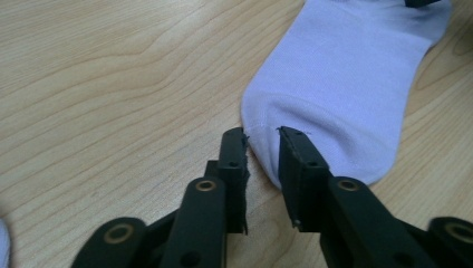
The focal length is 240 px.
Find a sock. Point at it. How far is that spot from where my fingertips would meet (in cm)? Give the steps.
Where the fingertips would meet: at (257, 150), depth ~ 11.4 cm
Sock: at (329, 86), depth ~ 13.8 cm
Forward = object depth - fingertip depth = 13.8 - 11.4 = 2.4 cm
Right of the fingertips ~ 4.3 cm
Down from the fingertips ~ -3.5 cm
Straight-line distance = sqrt(forward**2 + right**2 + down**2) = sqrt(2.4**2 + 4.3**2 + (-3.5)**2) = 6.0 cm
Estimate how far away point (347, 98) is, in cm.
13.4
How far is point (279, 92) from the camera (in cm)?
11.7
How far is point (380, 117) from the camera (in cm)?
13.1
